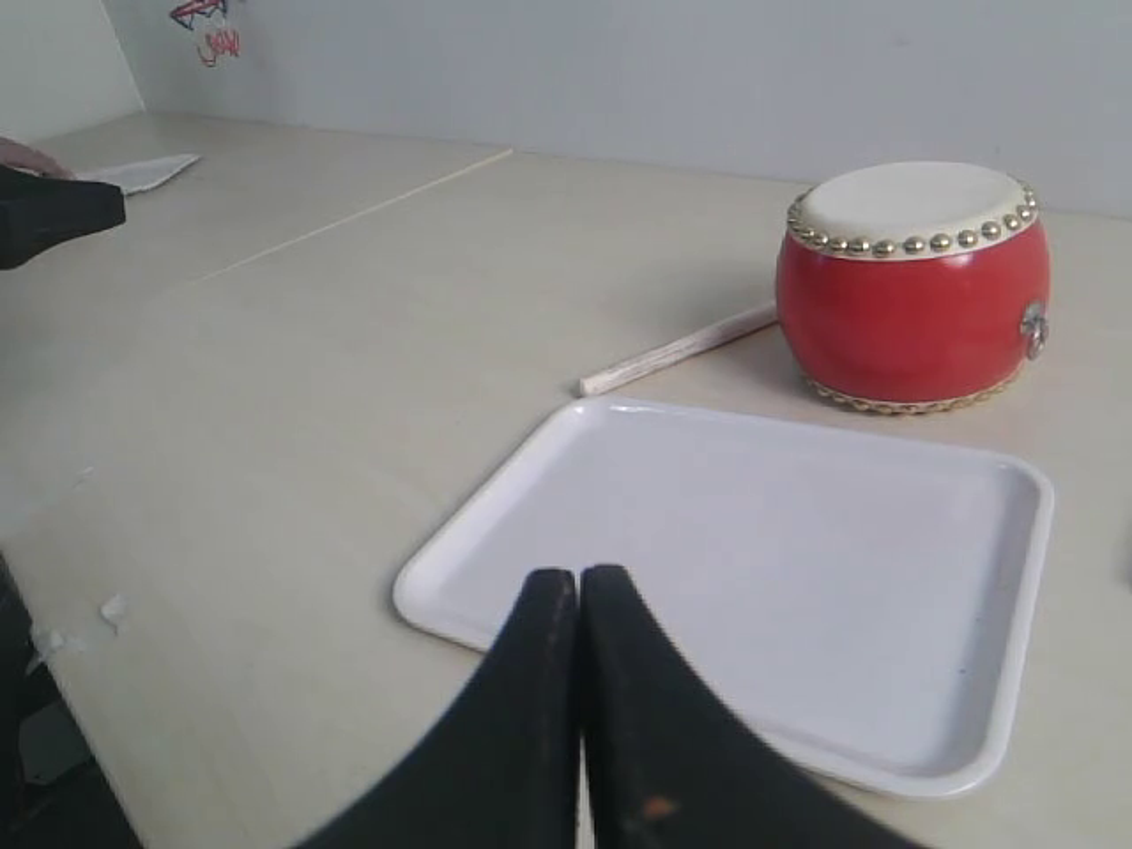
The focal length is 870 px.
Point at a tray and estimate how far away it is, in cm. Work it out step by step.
Pixel: (842, 575)
Edge pixels: (443, 529), (1026, 639)
Span in pixels = √((1026 − 443)² + (639 − 529)²) = 593 px
Actual span ≈ 26.4 cm
Depth = focal length × actual span / span in pixels = 870 × 26.4 / 593 = 38.7 cm
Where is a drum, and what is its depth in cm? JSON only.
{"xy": [913, 275], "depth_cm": 42.8}
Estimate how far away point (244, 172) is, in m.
1.239
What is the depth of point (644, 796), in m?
0.067
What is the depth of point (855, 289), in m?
0.444
